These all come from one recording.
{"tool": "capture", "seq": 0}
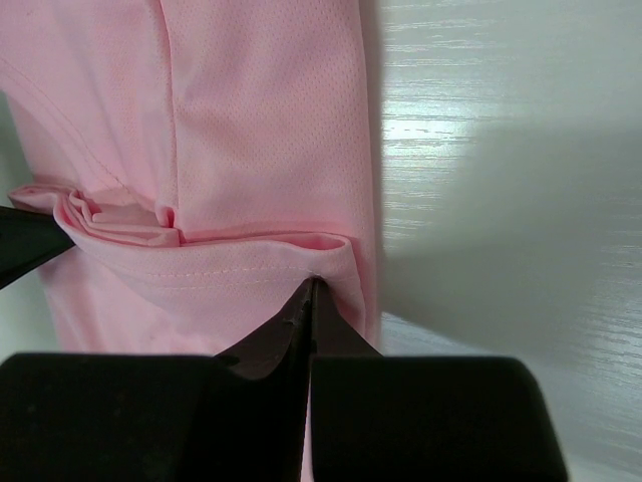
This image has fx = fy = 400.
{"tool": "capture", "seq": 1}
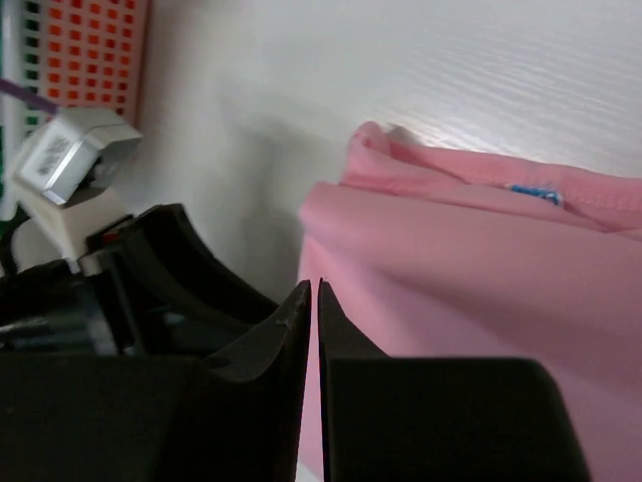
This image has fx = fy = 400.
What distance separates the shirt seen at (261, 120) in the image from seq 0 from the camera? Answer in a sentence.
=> Seen from the camera, the shirt seen at (261, 120) in the image from seq 0 lies at a depth of 13.2 cm.
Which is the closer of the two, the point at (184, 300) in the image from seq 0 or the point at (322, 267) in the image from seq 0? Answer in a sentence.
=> The nearer to the camera, of the point at (184, 300) in the image from seq 0 and the point at (322, 267) in the image from seq 0, is the point at (322, 267) in the image from seq 0.
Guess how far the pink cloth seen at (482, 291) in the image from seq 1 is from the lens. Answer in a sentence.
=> The scene depth at the pink cloth seen at (482, 291) in the image from seq 1 is 15.9 cm.
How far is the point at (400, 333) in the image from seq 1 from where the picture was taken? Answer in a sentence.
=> Looking through the camera, the point at (400, 333) in the image from seq 1 is about 18.1 cm away.
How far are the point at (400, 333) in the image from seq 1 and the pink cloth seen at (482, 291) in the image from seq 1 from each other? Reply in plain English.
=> Straight-line distance, the point at (400, 333) in the image from seq 1 to the pink cloth seen at (482, 291) in the image from seq 1: 4.3 cm.
